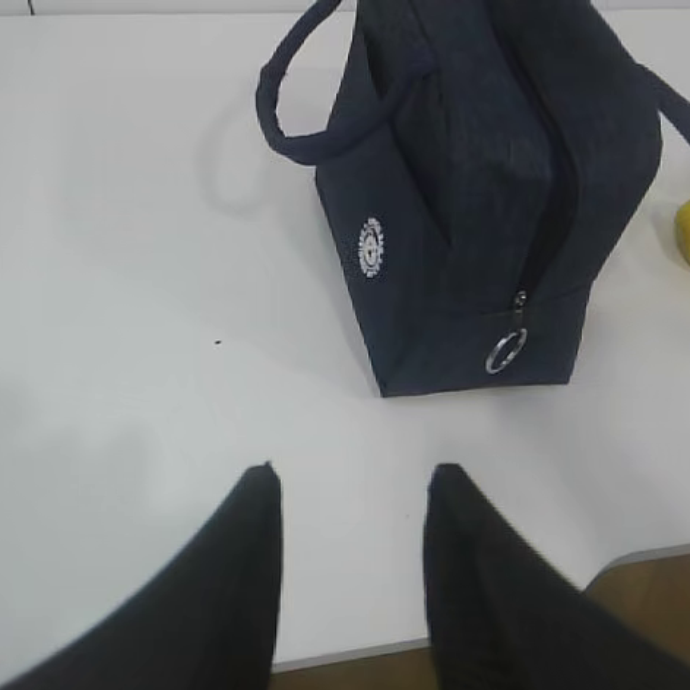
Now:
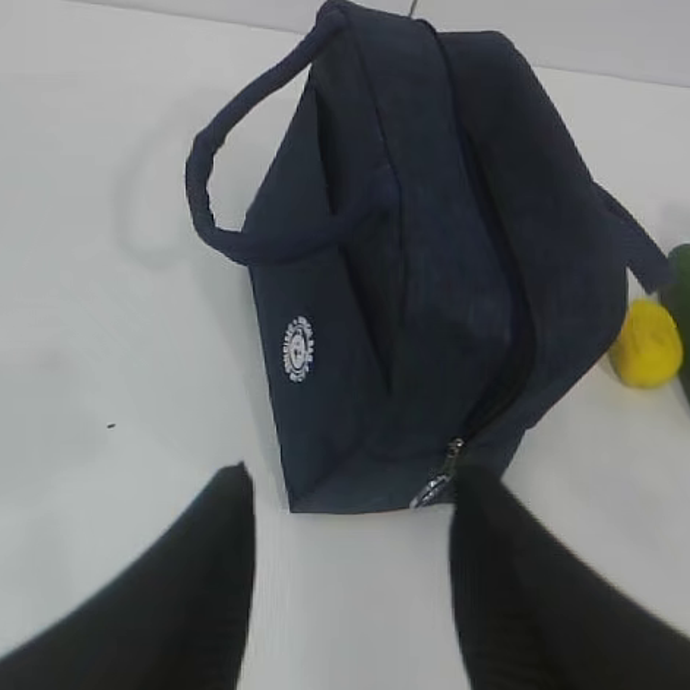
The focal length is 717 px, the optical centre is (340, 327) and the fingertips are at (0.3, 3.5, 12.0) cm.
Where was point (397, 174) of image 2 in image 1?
[431, 45]
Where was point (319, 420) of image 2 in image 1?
[394, 300]
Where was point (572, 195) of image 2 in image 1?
[599, 53]
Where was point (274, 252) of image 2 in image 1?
[334, 146]
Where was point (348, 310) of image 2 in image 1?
[407, 188]
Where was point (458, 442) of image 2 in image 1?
[521, 294]
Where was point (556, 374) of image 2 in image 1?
[603, 208]
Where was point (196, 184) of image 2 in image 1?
[266, 110]
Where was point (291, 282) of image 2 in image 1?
[356, 184]
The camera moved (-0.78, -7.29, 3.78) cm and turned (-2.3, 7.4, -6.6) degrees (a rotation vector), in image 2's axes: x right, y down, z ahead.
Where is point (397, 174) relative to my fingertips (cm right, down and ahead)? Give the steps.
Match in image 1: (431, 45)
Lens distortion: small
Corrected for the turn = (431, 45) rotated by (2.3, -7.4, 6.6) degrees = (372, 22)
Shift in y = 22 - 174 = -152 px
Pixels from centre = 22 - 327 = -305 px
Depth = (focal length * move down - pixels from centre * move ahead) / shift = (717 * (-7.29) - (-305) * 3.78) / (-152) = (-5226.93 - (-1152.9)) / (-152) = -4074.03 / (-152) = 26.8 cm
Right of the camera = (x - centre x) * depth / focal length = (397 - 340) * 26.8 / 717 = 2.1 cm
Down from the camera = (y - centre y) * depth / focal length = (174 - 327) * 26.8 / 717 = -5.7 cm
From the fingertips = (right, down, depth) - fingertips = (2.1, -5.7, 26.8) - (0.3, 3.5, 12.0) = (1.8, -9.2, 14.8) cm
Is that point where the fingertips would close? no
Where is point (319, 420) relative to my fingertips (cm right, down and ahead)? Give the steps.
Match in image 1: (394, 300)
Lens distortion: small
Corrected for the turn = (394, 300) rotated by (2.3, -7.4, 6.6) degrees = (306, 272)
Shift in y = 272 - 420 = -148 px
Pixels from centre = 272 - 327 = -55 px
Depth = (focal length * move down - pixels from centre * move ahead) / shift = (717 * (-7.29) - (-55) * 3.78) / (-148) = (-5226.93 - (-207.9)) / (-148) = -5019.03 / (-148) = 33.9 cm
Right of the camera = (x - centre x) * depth / focal length = (319 - 340) * 33.9 / 717 = -1.0 cm
Down from the camera = (y - centre y) * depth / focal length = (420 - 327) * 33.9 / 717 = 4.4 cm
From the fingertips = (right, down, depth) - fingertips = (-1.0, 4.4, 33.9) - (0.3, 3.5, 12.0) = (-1.3, 0.9, 21.9) cm
Is that point where the fingertips would close? no
